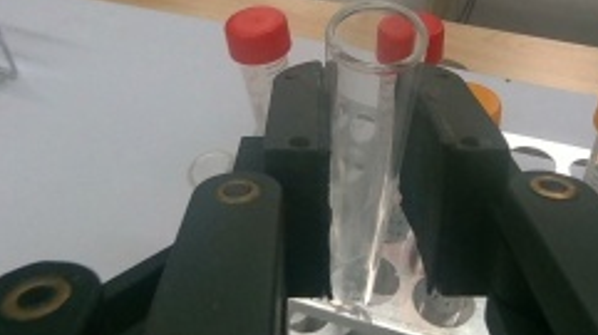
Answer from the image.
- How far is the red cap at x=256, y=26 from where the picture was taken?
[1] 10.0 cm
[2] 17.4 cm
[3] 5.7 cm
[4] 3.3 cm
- 2
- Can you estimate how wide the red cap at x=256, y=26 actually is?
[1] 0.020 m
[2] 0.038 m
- 1
